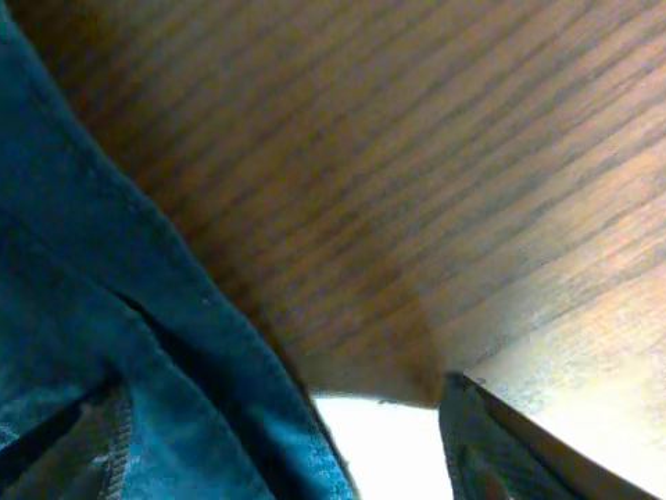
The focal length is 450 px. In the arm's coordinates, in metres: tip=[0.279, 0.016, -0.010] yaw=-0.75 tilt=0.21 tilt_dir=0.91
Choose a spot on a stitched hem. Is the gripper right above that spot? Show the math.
Stitched hem: at (161, 346)
Spot straight below the gripper: (280, 413)
Error right in the image ≈ -0.024 m
Error up in the image ≈ 0.016 m
Image right, in the arm's axes = (cos(yaw), sin(yaw)) = (cos(-0.75), sin(-0.75)) = (0.732, -0.682)
Image up, in the arm's axes = (-sin(yaw), cos(yaw)) = (0.682, 0.732)
Move = error right × image right + error up × image up = -0.024 × (0.732, -0.682) + 0.016 × (0.682, 0.732) = (-0.007, 0.028) m
New position = tip + move = (0.279, 0.016) + (-0.007, 0.028) = (0.272, 0.044) m
Distance to move = √((-0.007)² + 0.028²) = 0.029 m
Lined up (within 0.02 m)? 0.029 ≥ 0.02, so no
